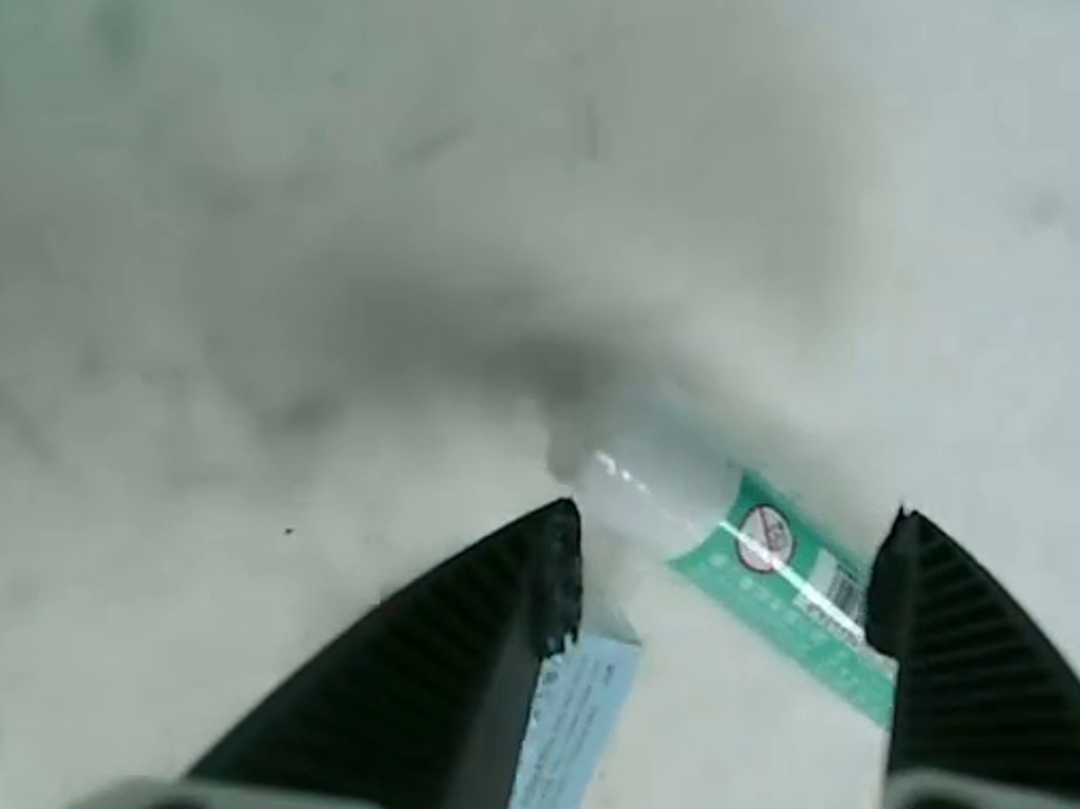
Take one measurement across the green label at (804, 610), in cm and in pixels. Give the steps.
Actual size ≈ 1.9 cm
Edge pixels: (778, 645), (848, 554)
Apparent size = √((848 − 778)² + (645 − 554)²) = 115 px
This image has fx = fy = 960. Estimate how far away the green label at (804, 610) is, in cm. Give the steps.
Depth = focal length × actual size ÷ apparent size = 960 × 1.9 ÷ 115 = 15.9 cm
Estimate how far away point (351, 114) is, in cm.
13.4
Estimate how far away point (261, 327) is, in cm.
13.7
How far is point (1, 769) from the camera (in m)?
0.140
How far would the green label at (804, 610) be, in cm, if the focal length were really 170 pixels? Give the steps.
Depth = focal length × actual size ÷ apparent size = 170 × 1.9 ÷ 115 = 2.8 cm
